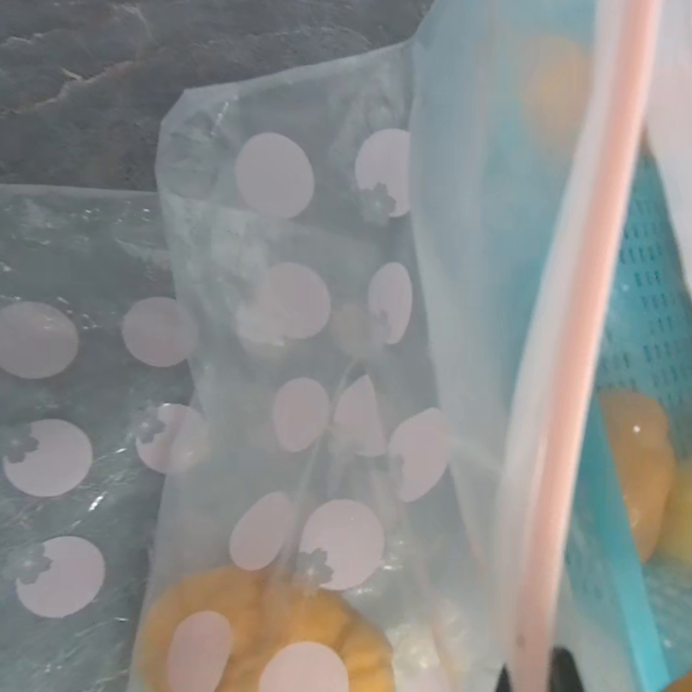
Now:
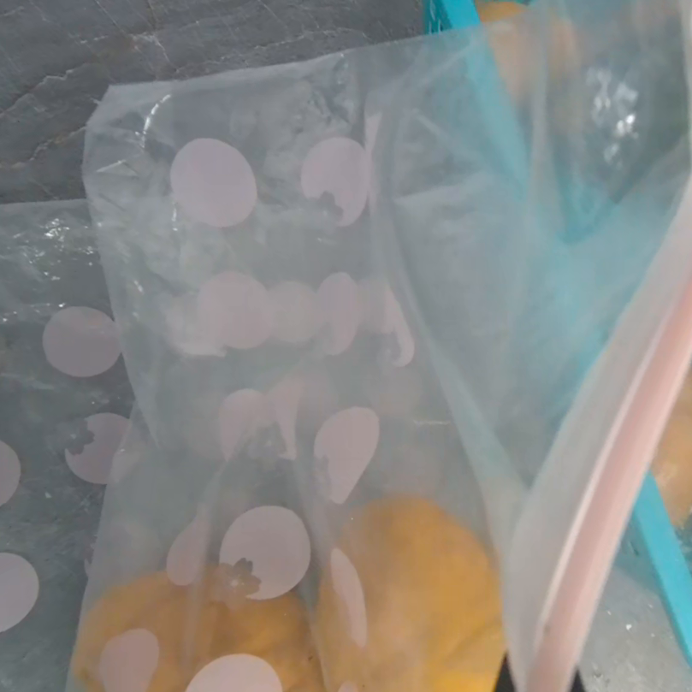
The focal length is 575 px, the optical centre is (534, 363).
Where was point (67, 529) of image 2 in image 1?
out of view
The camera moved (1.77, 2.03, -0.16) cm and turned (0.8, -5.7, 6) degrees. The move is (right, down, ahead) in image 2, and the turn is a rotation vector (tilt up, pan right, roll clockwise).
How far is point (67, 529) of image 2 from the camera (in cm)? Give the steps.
In image 1: out of view, so can't triangulate
Estimated depth ≈ 20.7 cm
